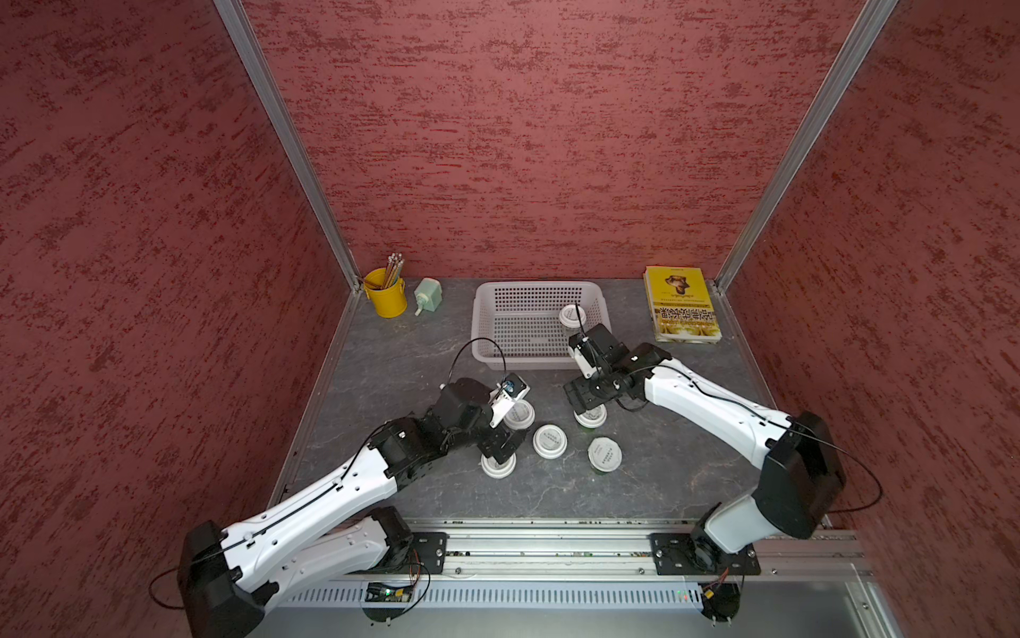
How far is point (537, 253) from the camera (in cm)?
119.1
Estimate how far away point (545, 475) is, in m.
0.855
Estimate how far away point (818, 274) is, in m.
0.881
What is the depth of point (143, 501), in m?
0.573
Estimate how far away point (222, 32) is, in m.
0.720
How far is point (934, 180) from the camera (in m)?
0.630
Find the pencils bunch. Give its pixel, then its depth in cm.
(394, 264), 103.6 cm
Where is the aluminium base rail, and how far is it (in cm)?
(796, 552), 77.6 cm
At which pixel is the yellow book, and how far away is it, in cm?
(680, 301), 114.5 cm
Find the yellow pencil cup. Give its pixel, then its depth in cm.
(390, 302), 110.1 cm
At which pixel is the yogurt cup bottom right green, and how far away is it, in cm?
(604, 453), 82.2 cm
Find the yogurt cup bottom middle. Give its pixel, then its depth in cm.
(550, 441), 83.7 cm
